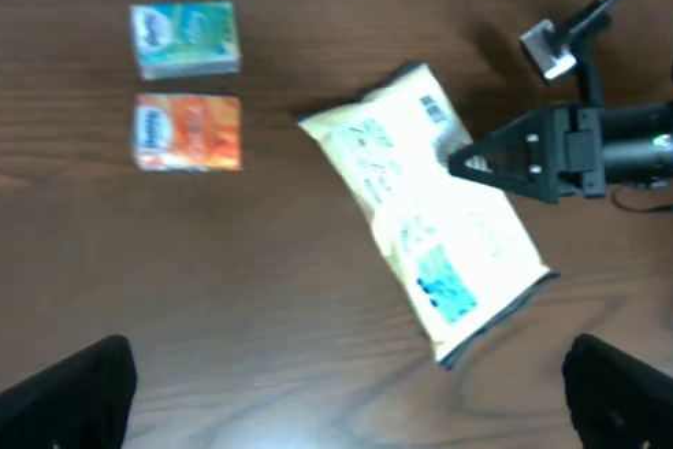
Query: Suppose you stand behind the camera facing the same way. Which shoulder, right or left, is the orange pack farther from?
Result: right
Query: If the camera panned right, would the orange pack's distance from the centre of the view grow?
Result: yes
